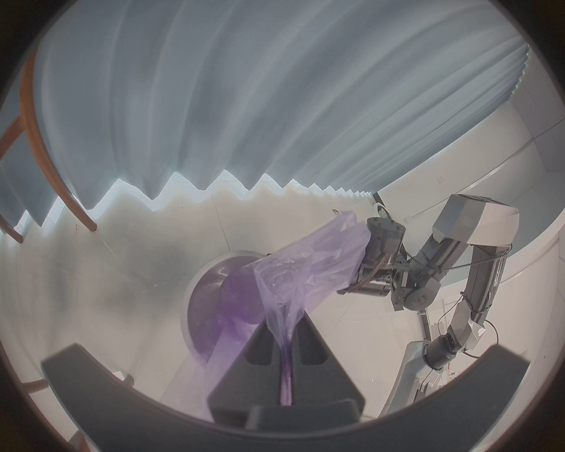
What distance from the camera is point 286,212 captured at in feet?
2.44

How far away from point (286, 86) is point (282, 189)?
0.52 meters

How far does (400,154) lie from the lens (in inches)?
36.27

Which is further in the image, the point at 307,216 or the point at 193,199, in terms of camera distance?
the point at 307,216

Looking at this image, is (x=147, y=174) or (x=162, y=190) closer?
(x=147, y=174)

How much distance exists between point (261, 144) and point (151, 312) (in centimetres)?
59.2

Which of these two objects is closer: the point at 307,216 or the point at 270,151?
the point at 270,151

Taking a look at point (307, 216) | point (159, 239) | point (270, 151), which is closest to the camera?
point (159, 239)

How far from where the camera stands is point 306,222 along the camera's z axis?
80.4cm

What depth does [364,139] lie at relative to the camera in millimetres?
626

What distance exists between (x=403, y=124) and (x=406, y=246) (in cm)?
177.1

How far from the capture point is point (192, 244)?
1.419 ft

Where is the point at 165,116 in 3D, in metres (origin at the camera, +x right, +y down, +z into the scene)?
(-0.239, -0.226, 0.219)

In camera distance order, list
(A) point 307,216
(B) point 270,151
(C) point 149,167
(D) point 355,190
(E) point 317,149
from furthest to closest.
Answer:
(D) point 355,190
(A) point 307,216
(E) point 317,149
(B) point 270,151
(C) point 149,167

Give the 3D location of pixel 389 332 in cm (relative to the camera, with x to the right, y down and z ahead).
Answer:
(83.7, 82.4, 89.2)

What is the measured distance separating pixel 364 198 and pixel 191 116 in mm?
1773

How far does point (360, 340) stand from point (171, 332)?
90.2 centimetres

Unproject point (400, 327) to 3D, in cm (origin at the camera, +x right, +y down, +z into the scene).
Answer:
(108.8, 93.3, 103.4)

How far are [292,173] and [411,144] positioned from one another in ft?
3.15

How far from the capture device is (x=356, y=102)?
1.328 ft

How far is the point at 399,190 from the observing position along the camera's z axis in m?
1.68

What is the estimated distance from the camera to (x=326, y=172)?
2.730 feet

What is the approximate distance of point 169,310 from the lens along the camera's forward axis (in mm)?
318
